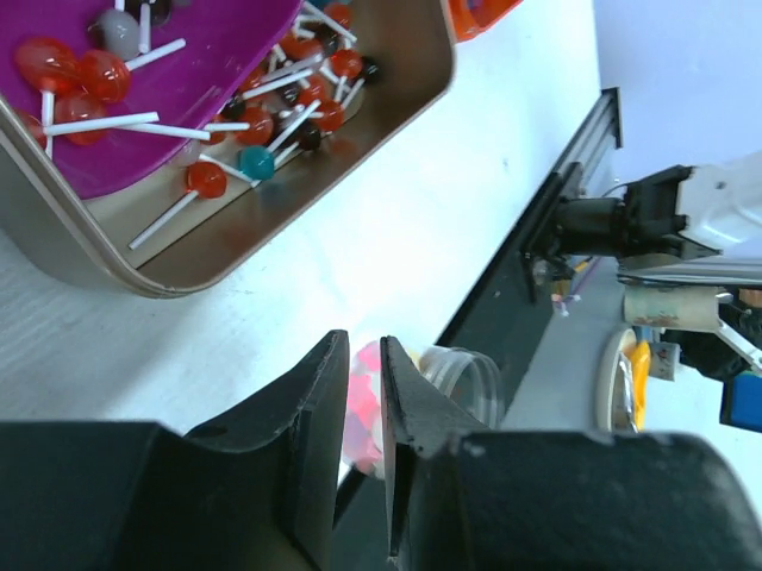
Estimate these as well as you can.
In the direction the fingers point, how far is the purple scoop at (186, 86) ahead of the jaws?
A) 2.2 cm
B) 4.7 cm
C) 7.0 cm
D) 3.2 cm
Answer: C
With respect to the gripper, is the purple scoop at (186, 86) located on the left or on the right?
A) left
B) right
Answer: A
